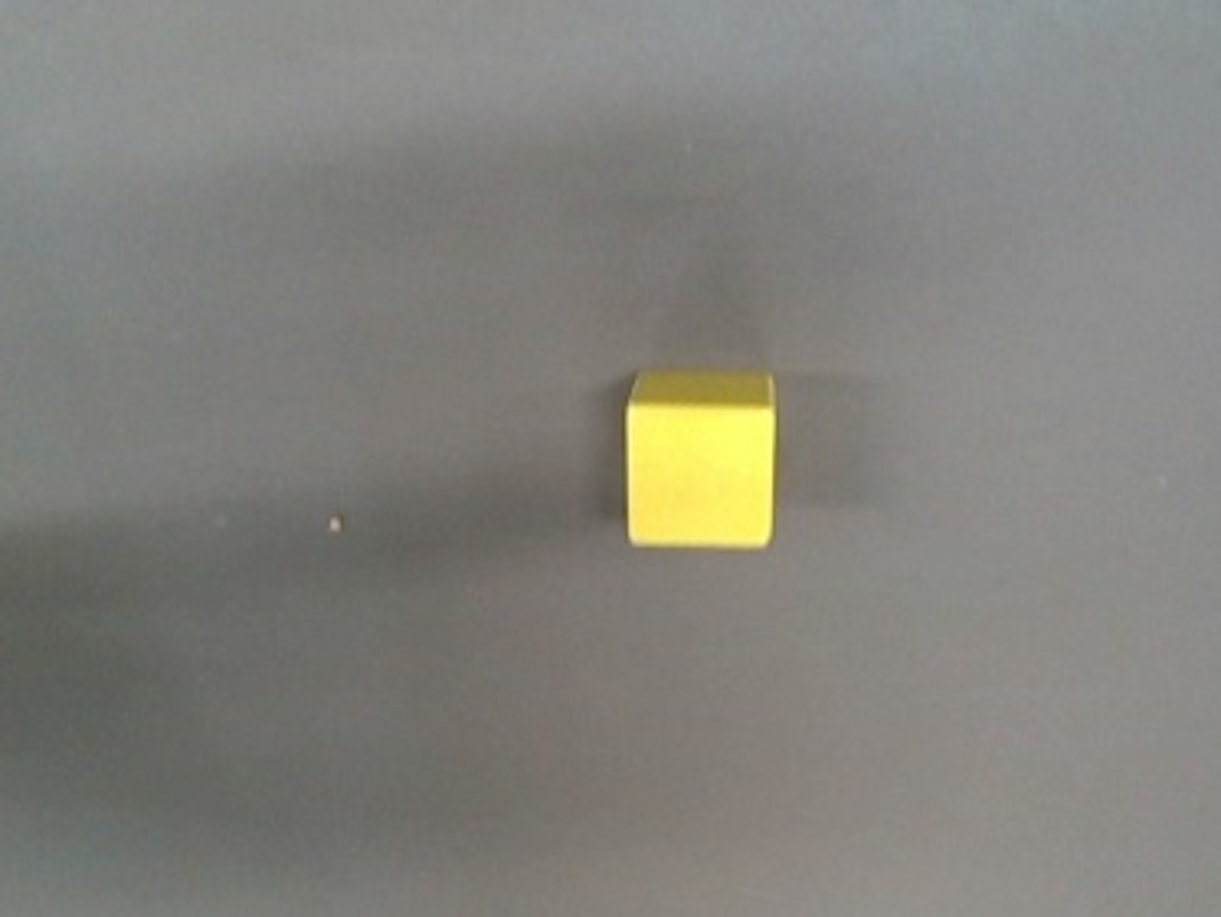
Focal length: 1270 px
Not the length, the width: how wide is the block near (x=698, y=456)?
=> 5.2 cm
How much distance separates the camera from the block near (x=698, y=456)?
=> 42.5 cm
